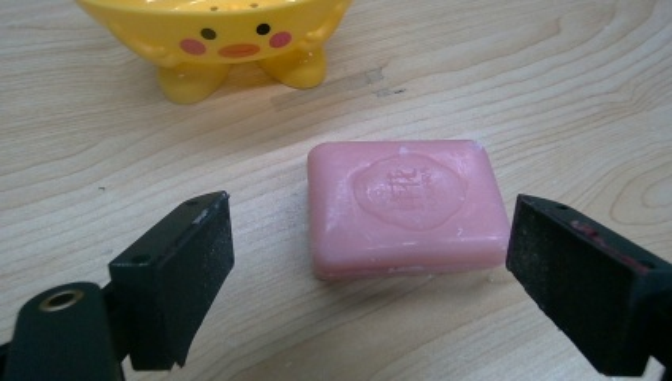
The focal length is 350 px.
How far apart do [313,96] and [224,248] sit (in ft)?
0.392

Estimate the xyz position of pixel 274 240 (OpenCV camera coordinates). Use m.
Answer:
(-0.026, 0.021, 0.148)

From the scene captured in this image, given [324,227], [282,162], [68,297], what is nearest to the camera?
[68,297]

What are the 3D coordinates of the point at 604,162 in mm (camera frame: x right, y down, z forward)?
(144, -15, 182)

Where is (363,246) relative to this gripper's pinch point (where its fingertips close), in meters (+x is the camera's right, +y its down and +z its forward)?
(0.000, 0.012, 0.008)

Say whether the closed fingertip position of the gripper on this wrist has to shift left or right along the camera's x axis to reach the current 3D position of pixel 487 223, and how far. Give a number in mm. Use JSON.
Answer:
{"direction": "right", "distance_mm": 47}

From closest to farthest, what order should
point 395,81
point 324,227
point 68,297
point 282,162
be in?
point 68,297 → point 324,227 → point 282,162 → point 395,81

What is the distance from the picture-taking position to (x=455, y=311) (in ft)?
0.463

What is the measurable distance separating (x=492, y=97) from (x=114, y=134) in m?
0.201

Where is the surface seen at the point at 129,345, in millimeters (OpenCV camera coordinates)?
(-39, 29, 64)

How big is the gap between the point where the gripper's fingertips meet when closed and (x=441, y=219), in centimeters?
3.2

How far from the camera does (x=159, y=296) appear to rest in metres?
0.063

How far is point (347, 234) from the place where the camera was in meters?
0.123

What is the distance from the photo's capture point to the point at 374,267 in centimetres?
12.3

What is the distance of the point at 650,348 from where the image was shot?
0.200ft

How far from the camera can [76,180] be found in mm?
153

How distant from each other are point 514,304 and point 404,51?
5.91 inches

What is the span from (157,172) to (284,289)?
0.264 feet

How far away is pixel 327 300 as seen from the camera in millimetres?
139

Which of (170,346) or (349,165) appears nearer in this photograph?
(170,346)

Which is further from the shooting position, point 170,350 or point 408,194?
point 408,194

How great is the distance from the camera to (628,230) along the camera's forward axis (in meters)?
0.165

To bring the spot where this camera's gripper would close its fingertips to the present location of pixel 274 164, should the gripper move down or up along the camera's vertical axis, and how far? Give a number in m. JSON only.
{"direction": "up", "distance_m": 0.020}

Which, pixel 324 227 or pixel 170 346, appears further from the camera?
pixel 324 227

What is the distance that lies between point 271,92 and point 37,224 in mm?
120

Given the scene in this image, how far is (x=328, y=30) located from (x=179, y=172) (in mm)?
93

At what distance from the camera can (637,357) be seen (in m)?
0.062
